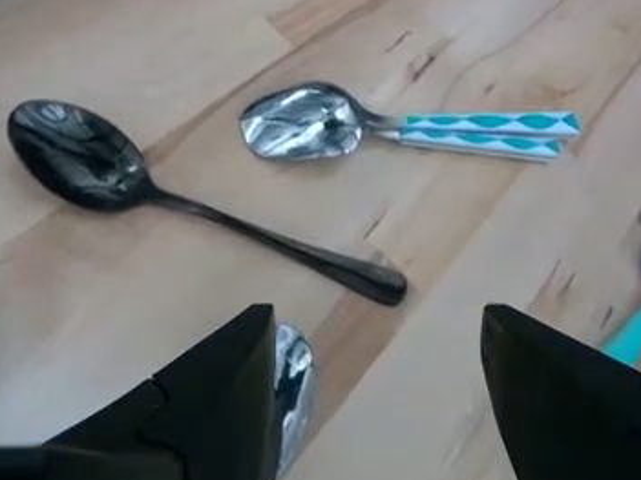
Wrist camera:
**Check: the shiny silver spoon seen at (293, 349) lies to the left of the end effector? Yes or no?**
yes

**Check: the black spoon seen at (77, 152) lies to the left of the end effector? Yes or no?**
yes

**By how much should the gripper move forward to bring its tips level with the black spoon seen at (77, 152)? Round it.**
In the gripper's forward direction, the gap from the tips to the black spoon seen at (77, 152) measures 0.12 m.

